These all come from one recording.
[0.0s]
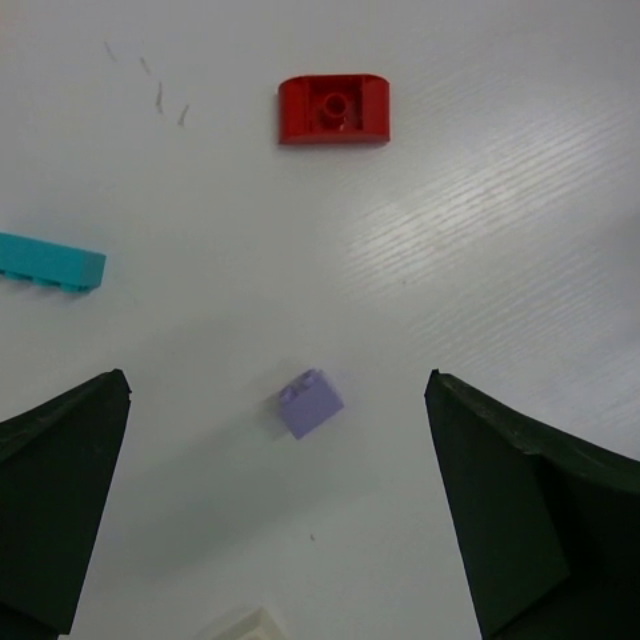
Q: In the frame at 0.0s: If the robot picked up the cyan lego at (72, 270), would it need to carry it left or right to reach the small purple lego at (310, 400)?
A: right
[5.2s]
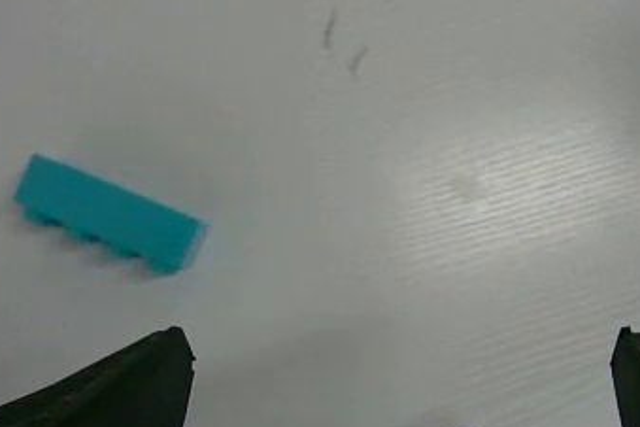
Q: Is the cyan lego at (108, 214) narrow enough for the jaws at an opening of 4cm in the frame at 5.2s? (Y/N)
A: Y
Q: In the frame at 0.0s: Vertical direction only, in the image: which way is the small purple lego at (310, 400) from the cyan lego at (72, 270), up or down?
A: down
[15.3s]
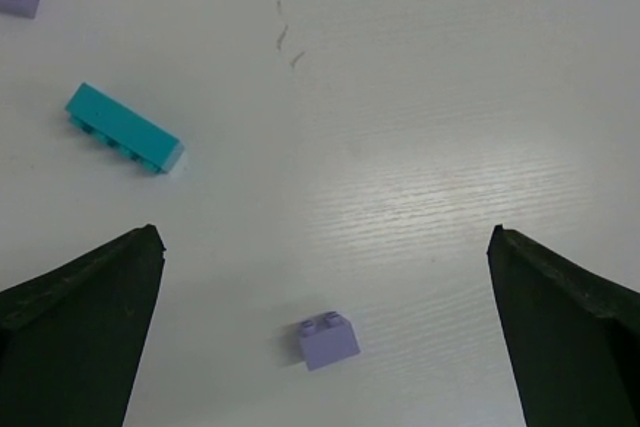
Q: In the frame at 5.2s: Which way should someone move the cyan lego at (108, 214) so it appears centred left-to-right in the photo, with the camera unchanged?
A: right
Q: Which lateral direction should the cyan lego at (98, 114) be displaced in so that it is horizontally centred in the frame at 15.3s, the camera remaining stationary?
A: right
